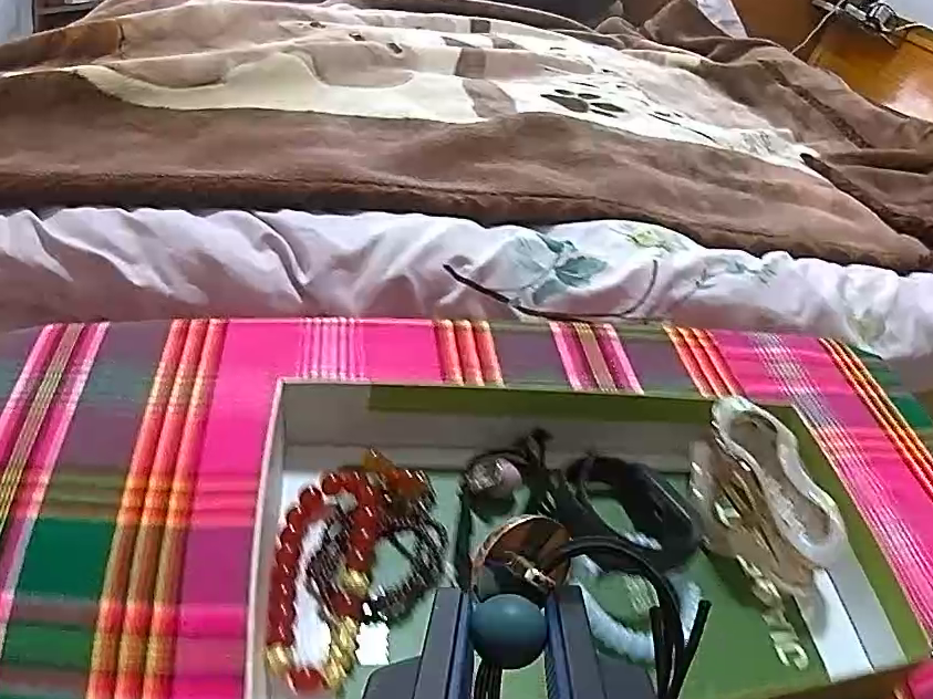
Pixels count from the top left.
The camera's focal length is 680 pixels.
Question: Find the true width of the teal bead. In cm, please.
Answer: 1.3

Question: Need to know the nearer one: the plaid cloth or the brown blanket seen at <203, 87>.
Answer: plaid cloth

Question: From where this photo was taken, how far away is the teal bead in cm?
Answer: 11.0

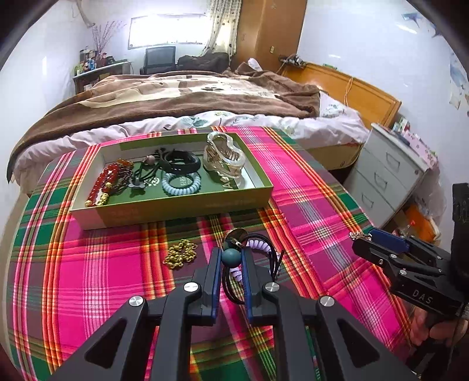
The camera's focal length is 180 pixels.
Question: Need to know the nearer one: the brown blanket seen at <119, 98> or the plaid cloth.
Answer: plaid cloth

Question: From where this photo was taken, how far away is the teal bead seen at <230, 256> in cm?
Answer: 10.8

